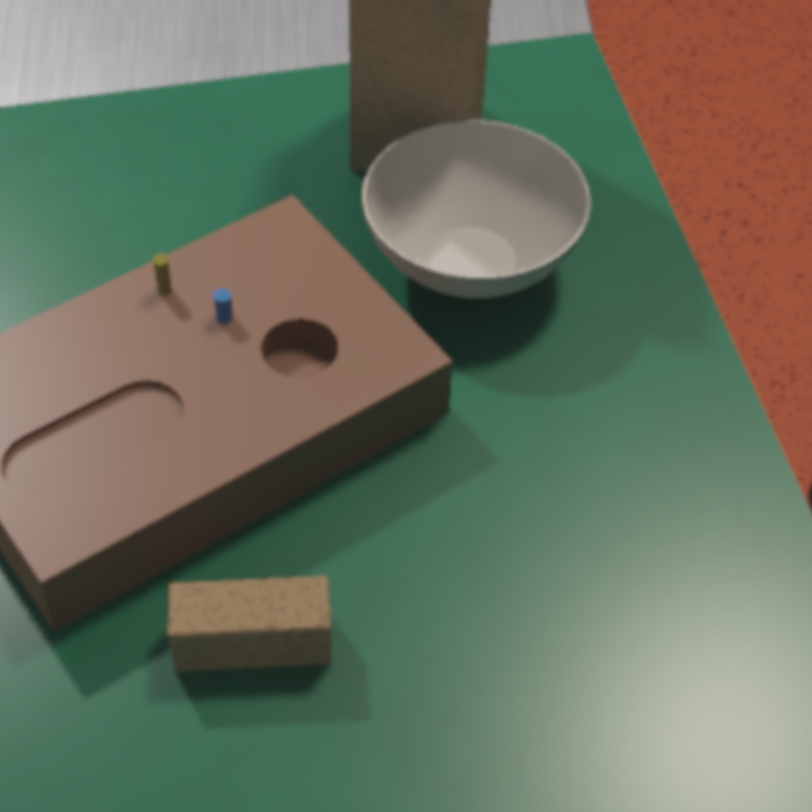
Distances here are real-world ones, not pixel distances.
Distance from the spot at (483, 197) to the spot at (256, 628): 0.259 m
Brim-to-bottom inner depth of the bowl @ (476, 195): 0.039 m
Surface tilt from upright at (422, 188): 42°
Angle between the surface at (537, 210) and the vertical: 44°
